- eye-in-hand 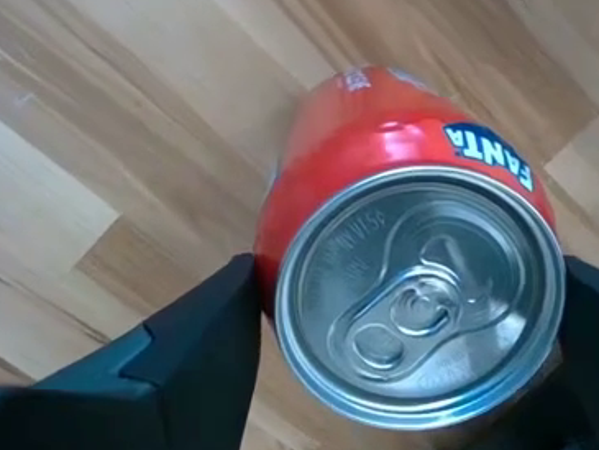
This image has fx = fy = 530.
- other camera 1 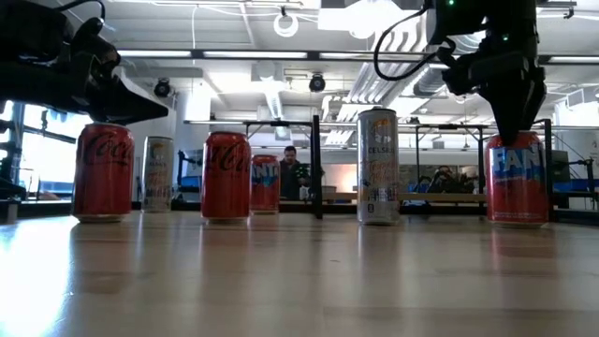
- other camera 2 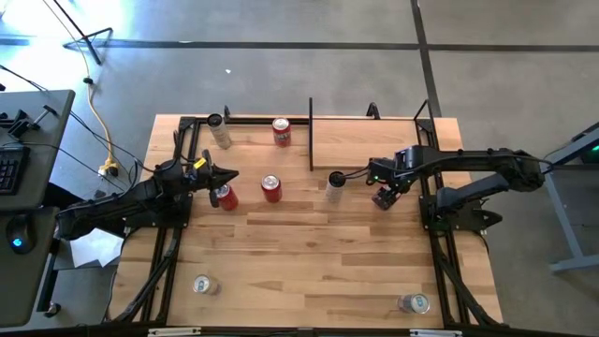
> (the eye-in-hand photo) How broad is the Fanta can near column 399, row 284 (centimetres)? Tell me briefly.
For the Fanta can near column 399, row 284, the width is 5.7cm.
